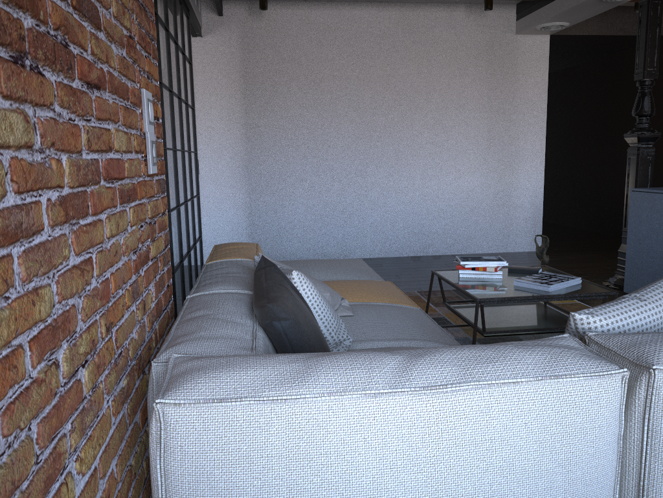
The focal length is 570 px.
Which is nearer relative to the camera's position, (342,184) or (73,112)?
(73,112)

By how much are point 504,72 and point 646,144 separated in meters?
2.14

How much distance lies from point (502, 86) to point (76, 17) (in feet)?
19.4

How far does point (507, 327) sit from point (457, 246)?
11.7 feet

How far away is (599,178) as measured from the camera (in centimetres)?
809

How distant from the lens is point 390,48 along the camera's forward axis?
6152 millimetres

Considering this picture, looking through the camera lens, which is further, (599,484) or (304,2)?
(304,2)

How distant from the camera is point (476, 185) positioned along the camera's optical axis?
6.51 metres

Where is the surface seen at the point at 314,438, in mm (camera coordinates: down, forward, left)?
(376, 1167, 35)

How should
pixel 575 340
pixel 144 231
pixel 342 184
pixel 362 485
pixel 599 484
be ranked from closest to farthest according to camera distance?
pixel 362 485 → pixel 599 484 → pixel 575 340 → pixel 144 231 → pixel 342 184

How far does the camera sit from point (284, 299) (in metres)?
1.76

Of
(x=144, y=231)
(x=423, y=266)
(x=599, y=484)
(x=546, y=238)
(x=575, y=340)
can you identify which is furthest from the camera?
(x=423, y=266)

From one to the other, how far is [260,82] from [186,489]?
5.41 meters

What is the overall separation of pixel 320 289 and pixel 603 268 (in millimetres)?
4194

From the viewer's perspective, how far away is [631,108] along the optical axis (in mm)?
7340

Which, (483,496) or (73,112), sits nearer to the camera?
(73,112)

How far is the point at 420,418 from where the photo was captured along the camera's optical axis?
1.19 m

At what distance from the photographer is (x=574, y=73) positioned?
861cm

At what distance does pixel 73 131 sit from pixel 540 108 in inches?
246

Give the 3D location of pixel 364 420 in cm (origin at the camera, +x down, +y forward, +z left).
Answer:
(34, 118, -7)

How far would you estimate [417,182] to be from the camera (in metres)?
6.42

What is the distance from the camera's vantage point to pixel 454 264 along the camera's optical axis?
6004mm

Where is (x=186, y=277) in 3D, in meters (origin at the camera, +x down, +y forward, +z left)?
(0.18, 4.17, 1.05)
